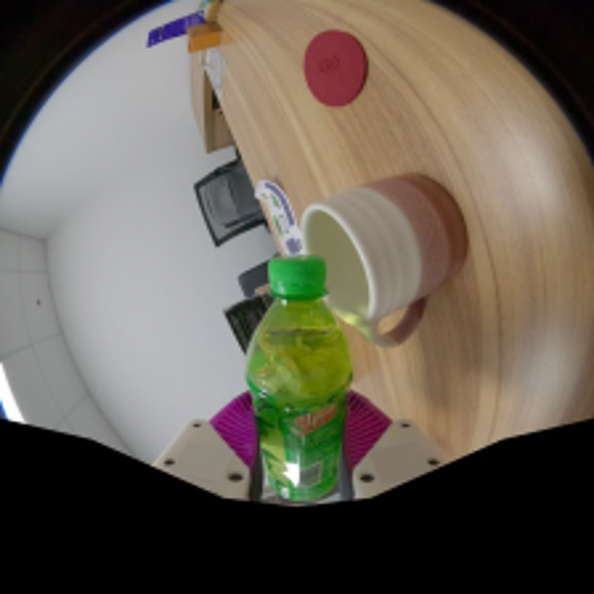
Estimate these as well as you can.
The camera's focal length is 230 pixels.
distance between the spot at column 401, row 118 and the green plastic bottle at pixel column 298, row 385:
17.1cm
depth at the white cup:
9.6cm
